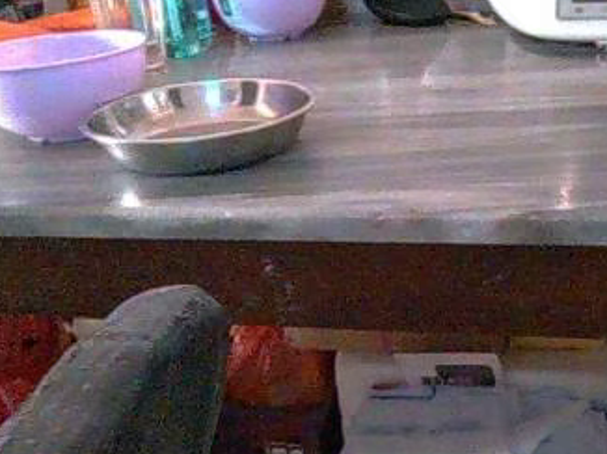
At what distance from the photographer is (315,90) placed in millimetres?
656

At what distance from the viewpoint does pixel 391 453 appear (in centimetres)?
86.7

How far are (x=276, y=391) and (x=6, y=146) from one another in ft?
2.066

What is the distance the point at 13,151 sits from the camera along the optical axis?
1.865ft

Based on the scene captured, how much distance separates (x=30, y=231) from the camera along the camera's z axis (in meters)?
0.459

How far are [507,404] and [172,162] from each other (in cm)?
60.6

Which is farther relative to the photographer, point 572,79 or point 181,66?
point 181,66

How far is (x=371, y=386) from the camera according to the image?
988 millimetres

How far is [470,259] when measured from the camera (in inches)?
15.71

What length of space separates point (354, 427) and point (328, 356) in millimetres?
168

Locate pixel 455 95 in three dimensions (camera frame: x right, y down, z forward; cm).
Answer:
(12.1, -10.4, 59.7)

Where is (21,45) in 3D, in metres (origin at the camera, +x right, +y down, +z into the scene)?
(-0.220, -0.141, 0.634)

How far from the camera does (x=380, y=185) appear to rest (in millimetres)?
431

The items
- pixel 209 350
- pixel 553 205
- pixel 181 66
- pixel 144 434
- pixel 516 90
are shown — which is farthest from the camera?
pixel 181 66

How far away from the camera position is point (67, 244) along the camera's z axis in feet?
1.503

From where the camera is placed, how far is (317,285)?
1.445ft

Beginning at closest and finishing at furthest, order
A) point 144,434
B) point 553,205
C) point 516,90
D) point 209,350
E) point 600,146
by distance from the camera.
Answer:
point 144,434 → point 209,350 → point 553,205 → point 600,146 → point 516,90

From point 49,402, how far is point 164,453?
1.3 centimetres

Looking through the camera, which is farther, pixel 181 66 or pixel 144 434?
pixel 181 66

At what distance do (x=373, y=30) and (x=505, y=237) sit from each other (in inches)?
22.30

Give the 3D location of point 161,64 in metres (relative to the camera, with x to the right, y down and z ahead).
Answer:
(-0.137, -0.158, 0.773)

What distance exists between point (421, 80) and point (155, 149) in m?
0.280

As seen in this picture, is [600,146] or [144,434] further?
[600,146]
